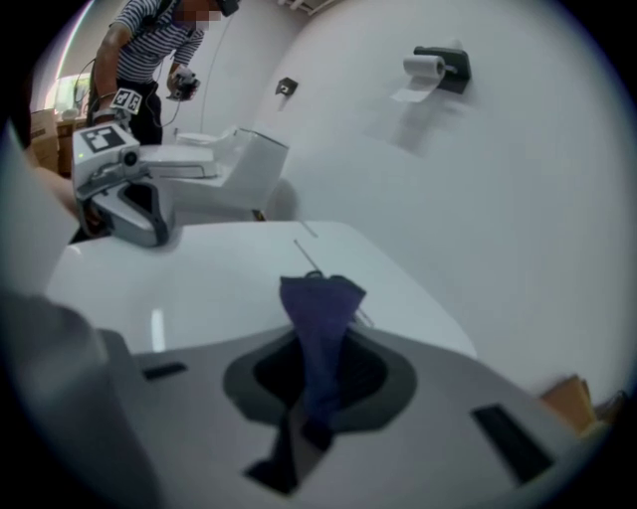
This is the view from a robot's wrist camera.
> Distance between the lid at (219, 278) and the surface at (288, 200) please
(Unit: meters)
roughly 0.799 m
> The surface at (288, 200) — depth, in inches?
roughly 33.0 in
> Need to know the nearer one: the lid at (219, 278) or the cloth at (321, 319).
the cloth
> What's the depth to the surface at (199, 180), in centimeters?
roughly 43.8 cm
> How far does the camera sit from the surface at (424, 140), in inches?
roughly 12.4 in
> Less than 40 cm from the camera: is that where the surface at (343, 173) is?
no
